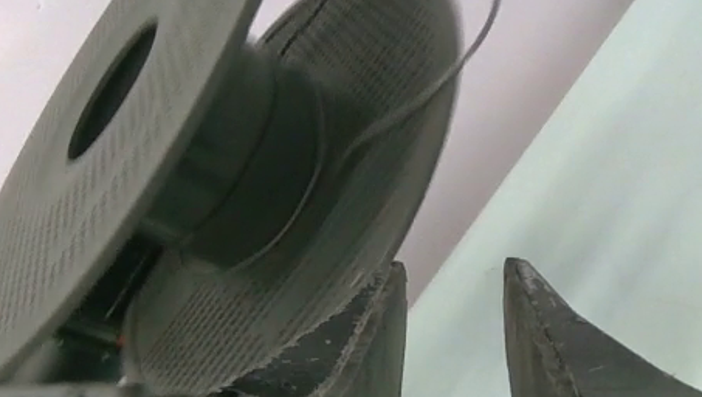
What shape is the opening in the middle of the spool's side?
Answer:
It is a round hole, which looks like an oval from this angle.
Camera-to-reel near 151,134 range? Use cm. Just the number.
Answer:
17.5
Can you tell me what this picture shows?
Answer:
A close, tilted view shows a large dark grey spool with a little thin cord left on it, near two gripper fingers and a pale surface.
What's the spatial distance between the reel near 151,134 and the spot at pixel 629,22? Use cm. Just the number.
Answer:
69.8
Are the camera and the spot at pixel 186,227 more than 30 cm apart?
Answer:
No
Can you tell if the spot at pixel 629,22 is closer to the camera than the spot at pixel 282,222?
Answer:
No
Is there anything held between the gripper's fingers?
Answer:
No, the gap between them is empty.
